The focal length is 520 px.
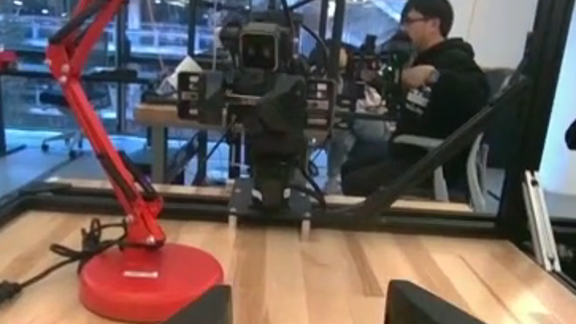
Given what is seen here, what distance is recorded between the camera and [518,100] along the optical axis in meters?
0.771

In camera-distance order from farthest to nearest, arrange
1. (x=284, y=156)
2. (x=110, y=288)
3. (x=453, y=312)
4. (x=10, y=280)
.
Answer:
(x=284, y=156)
(x=10, y=280)
(x=110, y=288)
(x=453, y=312)

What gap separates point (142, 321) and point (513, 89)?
1.980 feet

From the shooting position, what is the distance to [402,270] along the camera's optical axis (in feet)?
2.092

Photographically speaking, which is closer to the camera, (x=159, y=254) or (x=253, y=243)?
(x=159, y=254)

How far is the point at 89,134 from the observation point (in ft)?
1.813

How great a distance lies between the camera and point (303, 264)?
63.0cm

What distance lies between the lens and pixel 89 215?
75.3 centimetres

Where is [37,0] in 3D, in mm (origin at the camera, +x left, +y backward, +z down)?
(1918, -3963, -1223)

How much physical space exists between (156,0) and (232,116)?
3.484m

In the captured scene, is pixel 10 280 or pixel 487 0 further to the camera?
pixel 487 0

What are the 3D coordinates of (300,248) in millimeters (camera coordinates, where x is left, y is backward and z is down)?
(-16, -686, 117)

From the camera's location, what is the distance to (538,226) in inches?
28.22

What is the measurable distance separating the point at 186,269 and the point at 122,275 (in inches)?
2.54

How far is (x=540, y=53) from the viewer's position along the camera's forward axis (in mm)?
752

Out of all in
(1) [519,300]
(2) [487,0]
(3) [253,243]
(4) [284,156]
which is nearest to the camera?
(1) [519,300]

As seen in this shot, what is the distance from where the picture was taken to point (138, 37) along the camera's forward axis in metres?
3.819

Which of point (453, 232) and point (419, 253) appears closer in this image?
point (419, 253)

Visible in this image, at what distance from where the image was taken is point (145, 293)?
471mm

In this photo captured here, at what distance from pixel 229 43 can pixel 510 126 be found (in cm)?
44.5

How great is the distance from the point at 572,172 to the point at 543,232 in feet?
12.136

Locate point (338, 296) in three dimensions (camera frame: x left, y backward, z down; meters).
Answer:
(-0.055, -0.552, 0.147)

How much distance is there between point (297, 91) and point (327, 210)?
27.1 centimetres
